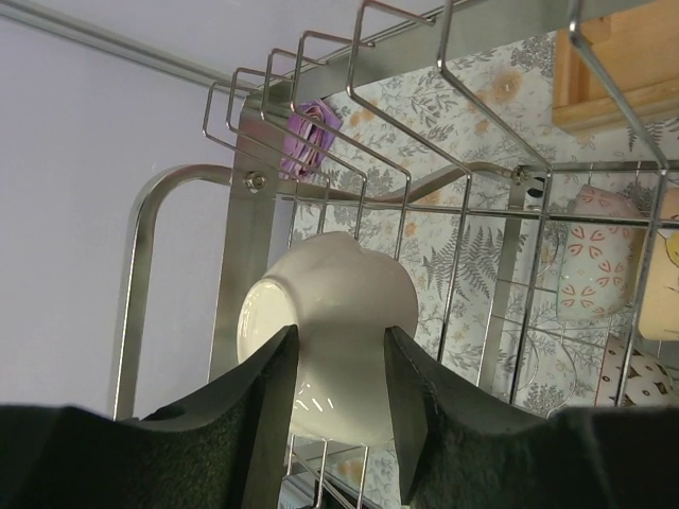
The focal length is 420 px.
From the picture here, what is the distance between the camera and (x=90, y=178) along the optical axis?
692 millimetres

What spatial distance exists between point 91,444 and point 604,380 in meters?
0.330

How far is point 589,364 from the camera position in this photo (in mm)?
417

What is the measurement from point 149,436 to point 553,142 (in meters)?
0.510

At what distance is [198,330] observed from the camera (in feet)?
2.687

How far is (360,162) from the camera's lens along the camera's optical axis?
0.721 metres

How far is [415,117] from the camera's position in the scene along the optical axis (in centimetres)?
62.4

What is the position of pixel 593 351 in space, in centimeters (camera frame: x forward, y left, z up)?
(41.5, -25.3, -9.3)

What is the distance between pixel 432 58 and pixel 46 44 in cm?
74.9

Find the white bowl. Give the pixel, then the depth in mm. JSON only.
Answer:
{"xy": [337, 280], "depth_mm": 157}

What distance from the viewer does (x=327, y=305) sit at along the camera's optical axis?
6.00 inches

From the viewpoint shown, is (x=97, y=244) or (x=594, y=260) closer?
(x=594, y=260)

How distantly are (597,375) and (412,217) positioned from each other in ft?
1.026

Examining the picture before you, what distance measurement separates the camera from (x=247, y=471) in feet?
0.233

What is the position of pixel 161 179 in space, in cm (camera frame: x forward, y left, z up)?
(20.9, 9.2, 4.0)

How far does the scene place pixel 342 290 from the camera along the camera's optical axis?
0.506ft

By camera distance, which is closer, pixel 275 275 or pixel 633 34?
pixel 275 275

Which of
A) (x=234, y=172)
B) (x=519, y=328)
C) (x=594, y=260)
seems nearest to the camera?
(x=234, y=172)
